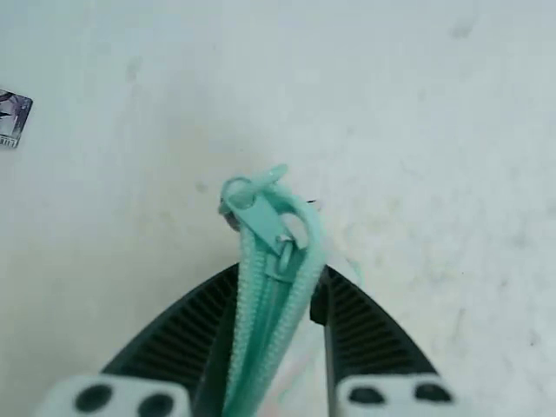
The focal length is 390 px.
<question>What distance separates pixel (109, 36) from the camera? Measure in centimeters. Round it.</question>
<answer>37 centimeters</answer>
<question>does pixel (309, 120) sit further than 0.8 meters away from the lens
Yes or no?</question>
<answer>no</answer>
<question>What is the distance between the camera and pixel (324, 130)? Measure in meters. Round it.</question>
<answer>0.32 meters</answer>
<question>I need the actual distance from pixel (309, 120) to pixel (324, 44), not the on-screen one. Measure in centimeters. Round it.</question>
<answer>7 centimeters</answer>
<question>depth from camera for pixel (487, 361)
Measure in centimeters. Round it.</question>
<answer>27 centimeters</answer>
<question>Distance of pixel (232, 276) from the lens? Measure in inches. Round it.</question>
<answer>5 inches</answer>
